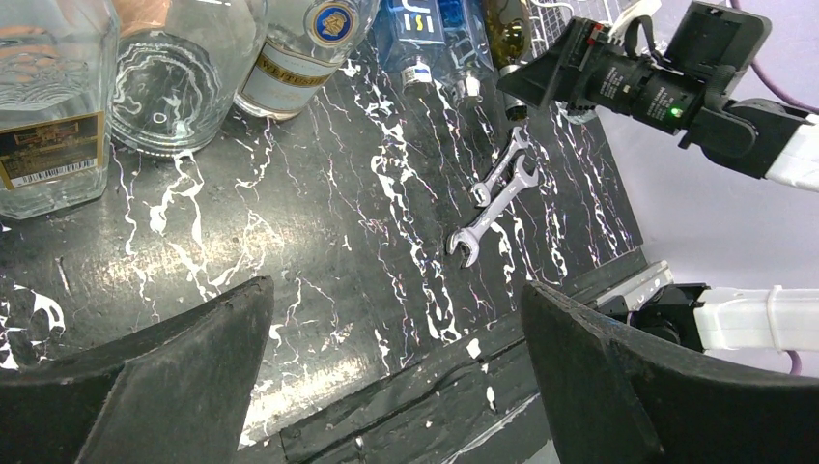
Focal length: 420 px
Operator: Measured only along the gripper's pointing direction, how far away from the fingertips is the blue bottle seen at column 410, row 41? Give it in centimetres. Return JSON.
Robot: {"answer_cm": 33.9}
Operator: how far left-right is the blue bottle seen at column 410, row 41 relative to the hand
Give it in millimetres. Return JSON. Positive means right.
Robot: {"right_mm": 11}
